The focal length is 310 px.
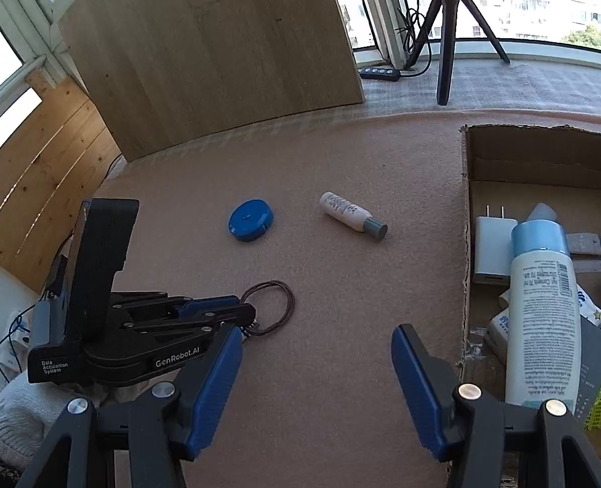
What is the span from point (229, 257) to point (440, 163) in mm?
244

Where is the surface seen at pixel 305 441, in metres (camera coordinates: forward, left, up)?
(0.193, -0.002, -0.143)

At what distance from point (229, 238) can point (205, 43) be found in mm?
320

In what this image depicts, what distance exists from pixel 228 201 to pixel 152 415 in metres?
0.340

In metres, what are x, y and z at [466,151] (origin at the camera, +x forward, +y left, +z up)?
(0.211, -0.129, 0.073)

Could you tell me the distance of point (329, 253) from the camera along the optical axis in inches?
11.07

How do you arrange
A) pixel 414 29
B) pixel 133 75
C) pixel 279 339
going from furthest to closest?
pixel 133 75 > pixel 414 29 > pixel 279 339

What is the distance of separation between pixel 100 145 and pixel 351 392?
78.9 cm

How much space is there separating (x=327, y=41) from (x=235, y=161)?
0.708 feet

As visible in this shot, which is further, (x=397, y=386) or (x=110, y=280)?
(x=397, y=386)

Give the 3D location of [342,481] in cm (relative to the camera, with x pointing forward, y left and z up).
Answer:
(16.6, -2.7, -16.3)

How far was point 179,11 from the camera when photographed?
35.9 cm

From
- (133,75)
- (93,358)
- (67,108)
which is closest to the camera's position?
(93,358)

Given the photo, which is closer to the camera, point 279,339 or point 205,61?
point 279,339

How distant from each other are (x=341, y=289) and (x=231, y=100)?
377 millimetres

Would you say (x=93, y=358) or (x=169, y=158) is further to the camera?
(x=169, y=158)

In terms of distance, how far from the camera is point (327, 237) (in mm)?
292

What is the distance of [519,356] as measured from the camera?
0.401ft

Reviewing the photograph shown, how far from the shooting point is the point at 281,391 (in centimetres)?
22.2

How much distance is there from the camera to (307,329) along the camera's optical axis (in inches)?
9.69

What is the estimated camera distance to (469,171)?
25.1cm

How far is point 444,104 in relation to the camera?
34.9cm

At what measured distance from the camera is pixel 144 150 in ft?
1.970
